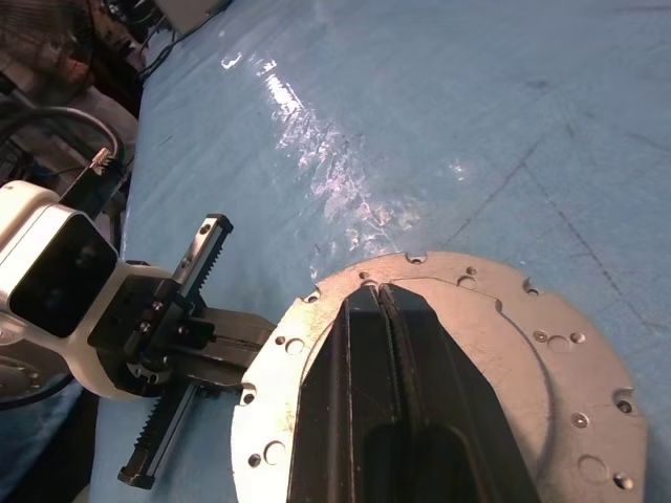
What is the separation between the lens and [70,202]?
6.80 inches

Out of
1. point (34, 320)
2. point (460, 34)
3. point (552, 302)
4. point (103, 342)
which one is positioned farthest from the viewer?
point (460, 34)

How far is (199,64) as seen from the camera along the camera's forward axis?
0.57 m

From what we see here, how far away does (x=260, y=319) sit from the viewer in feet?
0.60

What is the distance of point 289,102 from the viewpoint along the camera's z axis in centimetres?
35.5

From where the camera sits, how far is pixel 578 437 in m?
0.09

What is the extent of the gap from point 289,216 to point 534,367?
0.615 ft

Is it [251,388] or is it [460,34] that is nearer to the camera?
[251,388]

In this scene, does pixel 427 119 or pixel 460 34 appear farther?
pixel 460 34

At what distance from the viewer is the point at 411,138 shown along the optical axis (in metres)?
0.25

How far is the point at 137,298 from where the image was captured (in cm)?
18.3

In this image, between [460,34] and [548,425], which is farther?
[460,34]

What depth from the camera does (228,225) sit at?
21.7 centimetres

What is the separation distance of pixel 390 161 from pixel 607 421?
182 mm

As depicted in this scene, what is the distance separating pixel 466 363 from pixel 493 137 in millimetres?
173

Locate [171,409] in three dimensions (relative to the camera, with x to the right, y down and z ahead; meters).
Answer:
(-0.073, 0.071, 0.188)

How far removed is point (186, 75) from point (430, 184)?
48.1cm

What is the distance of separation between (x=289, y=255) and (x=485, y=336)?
15.1cm

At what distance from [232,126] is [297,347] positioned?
31.8cm

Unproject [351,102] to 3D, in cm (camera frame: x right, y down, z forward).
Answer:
(1.5, -11.1, 30.5)

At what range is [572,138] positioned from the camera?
0.622 feet

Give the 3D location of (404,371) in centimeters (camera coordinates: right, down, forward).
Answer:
(1.2, 1.9, 6.8)

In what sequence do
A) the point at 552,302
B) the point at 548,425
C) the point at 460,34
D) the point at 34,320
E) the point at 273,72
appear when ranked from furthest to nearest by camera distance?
1. the point at 273,72
2. the point at 460,34
3. the point at 34,320
4. the point at 552,302
5. the point at 548,425
